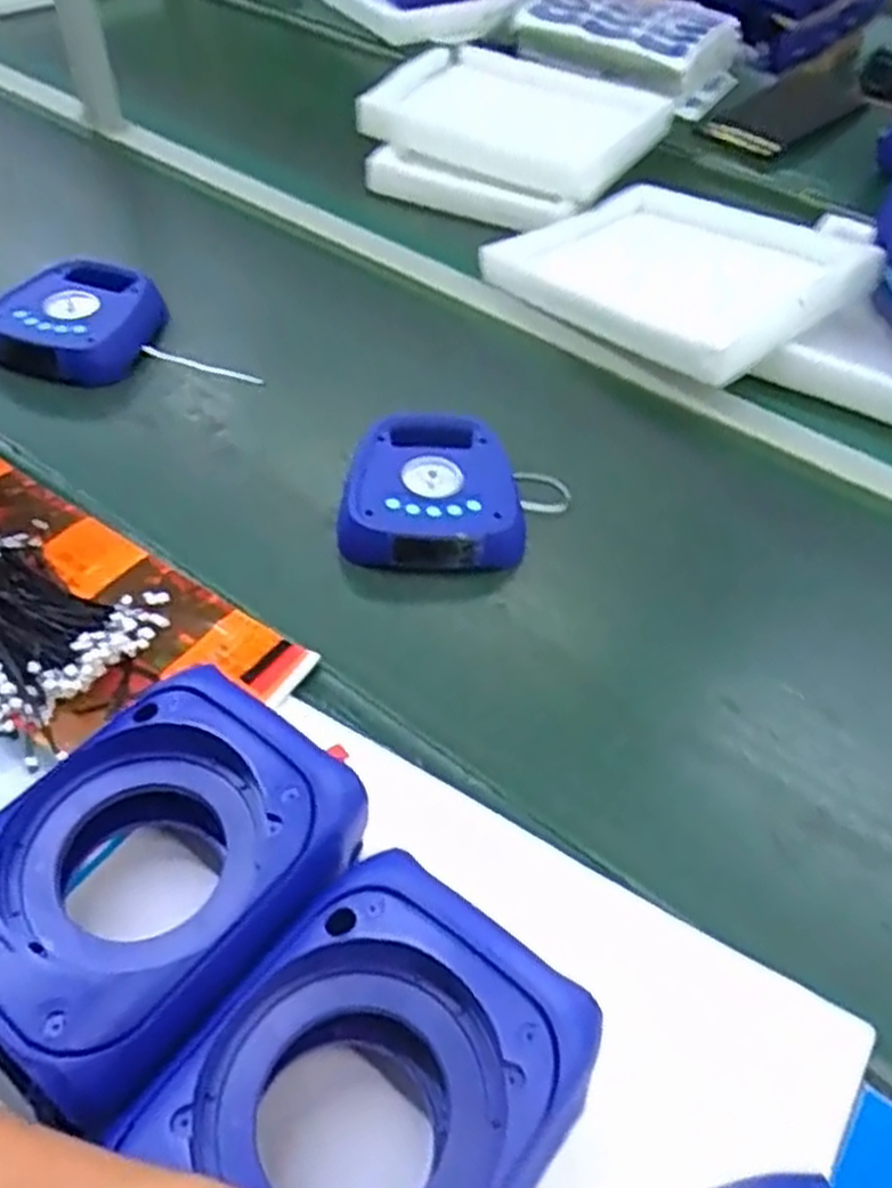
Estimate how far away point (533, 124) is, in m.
1.214
